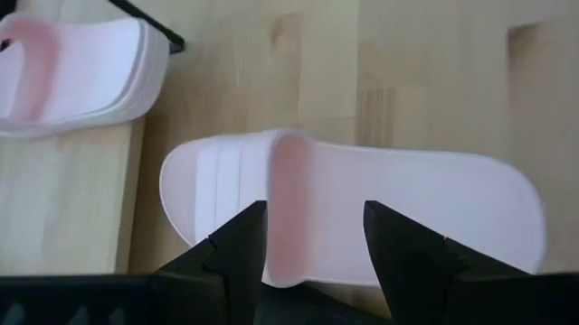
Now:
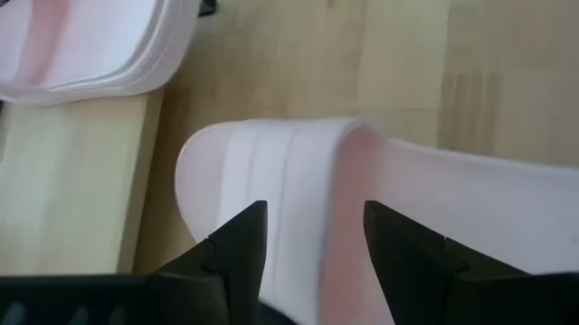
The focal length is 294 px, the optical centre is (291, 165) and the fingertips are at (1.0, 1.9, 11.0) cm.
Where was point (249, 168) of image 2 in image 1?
[215, 173]
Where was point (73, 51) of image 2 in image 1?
[67, 91]
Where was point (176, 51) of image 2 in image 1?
[155, 85]
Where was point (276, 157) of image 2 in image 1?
[232, 163]
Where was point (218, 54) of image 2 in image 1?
[188, 84]
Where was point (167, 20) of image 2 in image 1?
[147, 60]
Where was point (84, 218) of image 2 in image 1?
[82, 227]
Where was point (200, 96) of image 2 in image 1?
[175, 117]
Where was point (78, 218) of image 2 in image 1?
[76, 228]
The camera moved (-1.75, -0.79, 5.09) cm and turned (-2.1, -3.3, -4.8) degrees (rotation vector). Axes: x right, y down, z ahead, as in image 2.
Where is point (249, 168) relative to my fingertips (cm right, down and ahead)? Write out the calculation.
Same point in image 1: (215, 173)
Lens distortion: small
Without the rotation = (215, 173) rotated by (2.1, 3.3, 4.8) degrees = (233, 157)
Disparity in x = 233 - 249 = -16 px
Pixels from centre = 233 - 291 = -58 px
Depth = (focal length · move right - pixels from centre · move ahead) / disparity = (294 · (-1.75) - (-58) · 5.09) / (-16) = (-514.5 - (-295.22)) / (-16) = -219.28 / (-16) = 13.7 cm
Right of the camera = (x - centre x) · depth / focal length = (249 - 291) · 13.7 / 294 = -2.0 cm
Down from the camera = (y - centre y) · depth / focal length = (168 - 165) · 13.7 / 294 = 0.1 cm
From the fingertips = (right, down, depth) - fingertips = (-2.0, 0.1, 13.7) - (1.0, 1.9, 11.0) = (-3.0, -1.8, 2.7) cm
Between the fingers? no
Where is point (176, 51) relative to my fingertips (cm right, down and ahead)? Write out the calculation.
Same point in image 1: (155, 85)
Lens distortion: small, but the parallax is too slight for a reliable depth
Depth ≈ 16.6 cm
Right of the camera = (x - centre x) · depth / focal length = (176 - 291) · 16.6 / 294 = -6.5 cm
Down from the camera = (y - centre y) · depth / focal length = (51 - 165) · 16.6 / 294 = -6.4 cm
From the fingertips = (right, down, depth) - fingertips = (-6.5, -6.4, 16.6) - (1.0, 1.9, 11.0) = (-7.5, -8.3, 5.6) cm
Between the fingers? no
